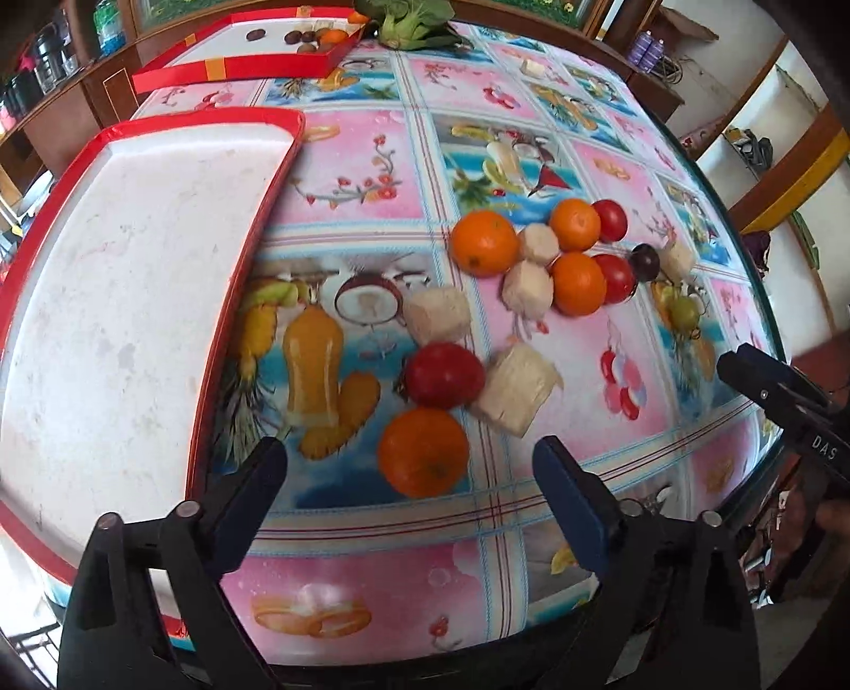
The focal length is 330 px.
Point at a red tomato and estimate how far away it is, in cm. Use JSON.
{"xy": [444, 377], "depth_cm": 12.7}
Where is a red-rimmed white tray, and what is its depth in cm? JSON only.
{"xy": [193, 197], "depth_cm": 16.0}
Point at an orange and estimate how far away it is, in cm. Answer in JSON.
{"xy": [485, 248], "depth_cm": 15.3}
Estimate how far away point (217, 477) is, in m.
0.12
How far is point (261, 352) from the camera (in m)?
0.14
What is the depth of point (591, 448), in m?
0.15
